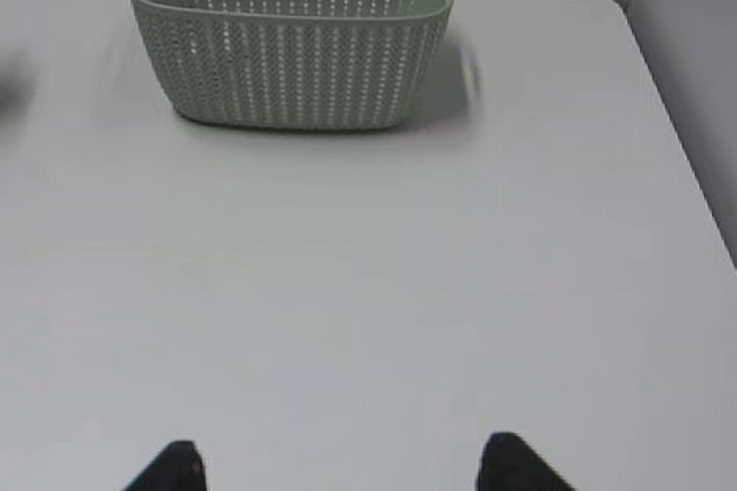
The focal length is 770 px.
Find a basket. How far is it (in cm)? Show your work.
Position in the image: (273, 60)
Endpoints: (151, 60), (430, 60)
Span in the image = 430 − 151 = 279 px
True span ≈ 17.1 cm
Distance = focal length × true span / span in the image = 770 × 17.1 / 279 = 47.2 cm
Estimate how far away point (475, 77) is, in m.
0.560
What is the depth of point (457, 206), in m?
0.476
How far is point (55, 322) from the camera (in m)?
0.407
